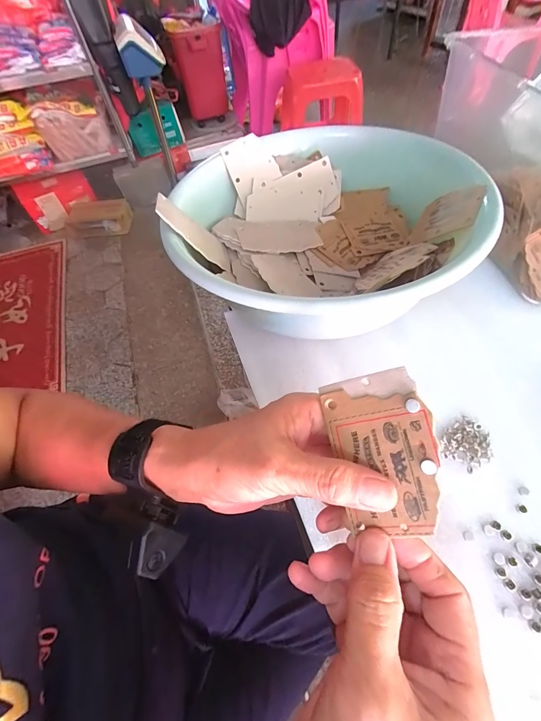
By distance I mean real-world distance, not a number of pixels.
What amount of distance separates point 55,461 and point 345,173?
1.432ft

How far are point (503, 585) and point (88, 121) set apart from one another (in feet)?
6.766

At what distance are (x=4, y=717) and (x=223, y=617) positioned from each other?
0.238 m

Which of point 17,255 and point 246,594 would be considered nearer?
point 246,594

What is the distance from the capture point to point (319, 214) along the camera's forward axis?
0.383m

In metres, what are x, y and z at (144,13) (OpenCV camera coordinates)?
(-0.653, -1.796, 1.665)

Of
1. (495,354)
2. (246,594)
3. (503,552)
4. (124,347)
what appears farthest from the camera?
(124,347)

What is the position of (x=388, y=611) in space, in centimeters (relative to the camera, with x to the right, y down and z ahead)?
(5.1, 10.9, 14.0)

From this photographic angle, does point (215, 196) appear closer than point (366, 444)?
No

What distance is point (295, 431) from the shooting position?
18.7cm

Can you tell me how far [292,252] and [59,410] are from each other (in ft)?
0.860

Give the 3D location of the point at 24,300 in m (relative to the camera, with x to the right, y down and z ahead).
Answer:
(-1.164, -0.285, 1.522)

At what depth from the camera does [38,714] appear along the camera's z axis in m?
0.176

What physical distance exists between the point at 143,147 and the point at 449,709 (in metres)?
2.244

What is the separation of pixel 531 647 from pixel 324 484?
6.87 inches

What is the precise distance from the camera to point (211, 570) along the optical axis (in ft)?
1.180

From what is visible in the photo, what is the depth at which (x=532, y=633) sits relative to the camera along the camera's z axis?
198 mm

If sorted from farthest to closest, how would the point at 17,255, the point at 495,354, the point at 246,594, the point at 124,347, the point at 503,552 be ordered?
the point at 17,255 > the point at 124,347 > the point at 246,594 > the point at 495,354 > the point at 503,552

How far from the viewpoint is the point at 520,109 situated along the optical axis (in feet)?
1.275

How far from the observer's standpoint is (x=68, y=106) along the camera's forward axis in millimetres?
1466

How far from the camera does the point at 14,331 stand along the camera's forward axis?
4.675 ft

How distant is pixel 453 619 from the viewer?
0.148 m
